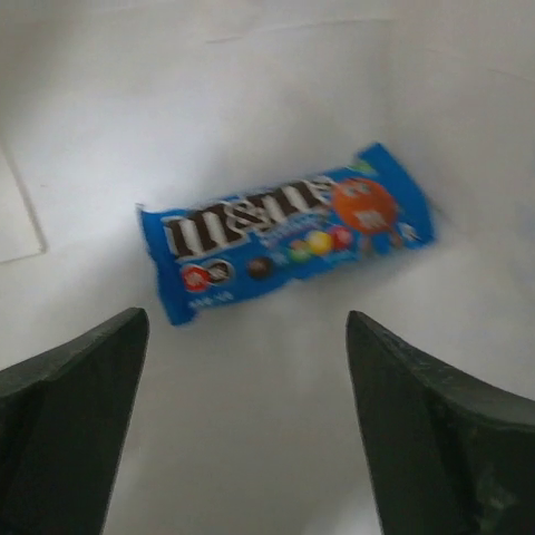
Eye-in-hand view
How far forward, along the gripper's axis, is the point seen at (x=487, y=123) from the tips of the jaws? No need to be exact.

Around 6 in to go.

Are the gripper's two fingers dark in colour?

Yes, they are dark.

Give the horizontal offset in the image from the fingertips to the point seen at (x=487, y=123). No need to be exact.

5 in right, more or less.

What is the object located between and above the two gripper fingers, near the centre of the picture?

It is a blue packet of M&M's sweets.

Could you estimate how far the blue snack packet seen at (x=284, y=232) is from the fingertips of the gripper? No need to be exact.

Close to 3 in.

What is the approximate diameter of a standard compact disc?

A standard compact disc is approximately 12 centimetres in diameter.

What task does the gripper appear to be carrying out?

The gripper appears to be approaching an item in order to pick it up.

